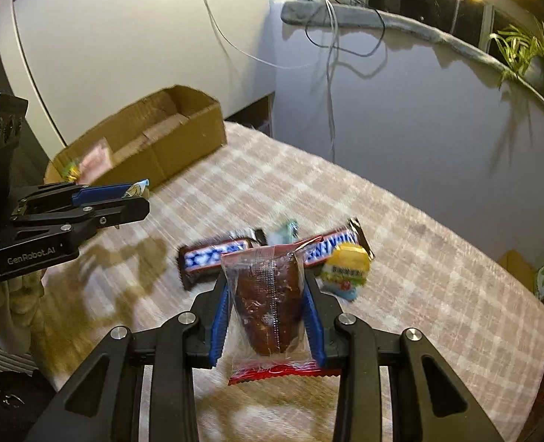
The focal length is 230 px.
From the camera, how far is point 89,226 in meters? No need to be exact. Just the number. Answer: 0.11
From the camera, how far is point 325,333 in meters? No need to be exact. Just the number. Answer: 0.07
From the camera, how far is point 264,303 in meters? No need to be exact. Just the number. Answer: 0.10
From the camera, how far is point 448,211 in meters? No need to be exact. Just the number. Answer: 0.54
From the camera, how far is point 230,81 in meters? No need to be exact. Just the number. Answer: 0.53
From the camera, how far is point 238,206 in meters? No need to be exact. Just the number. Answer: 0.23
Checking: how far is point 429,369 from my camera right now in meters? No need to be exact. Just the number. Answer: 0.05
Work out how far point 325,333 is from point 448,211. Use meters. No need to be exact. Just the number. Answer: 0.70
